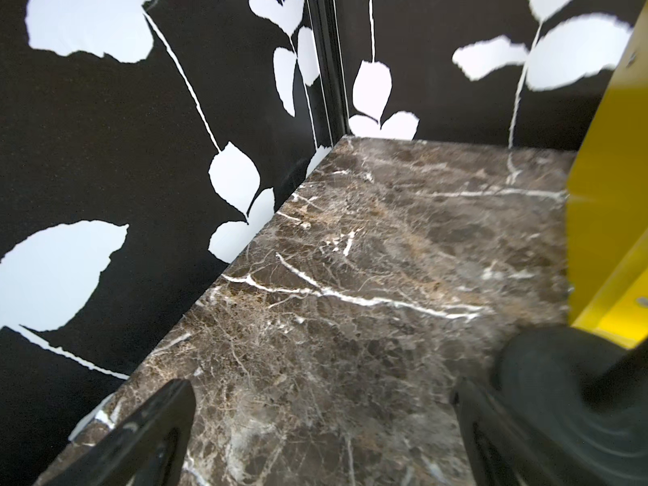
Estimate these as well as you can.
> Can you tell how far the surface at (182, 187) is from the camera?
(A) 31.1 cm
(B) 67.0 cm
(A)
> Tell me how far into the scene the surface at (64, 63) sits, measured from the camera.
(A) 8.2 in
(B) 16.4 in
(A)
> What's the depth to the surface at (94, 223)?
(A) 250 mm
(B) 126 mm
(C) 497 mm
(A)
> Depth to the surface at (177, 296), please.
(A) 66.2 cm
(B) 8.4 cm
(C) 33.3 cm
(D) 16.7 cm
(C)
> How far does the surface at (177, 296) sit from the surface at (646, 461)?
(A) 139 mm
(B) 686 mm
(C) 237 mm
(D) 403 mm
(D)
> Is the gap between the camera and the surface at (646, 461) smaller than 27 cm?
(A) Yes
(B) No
(A)
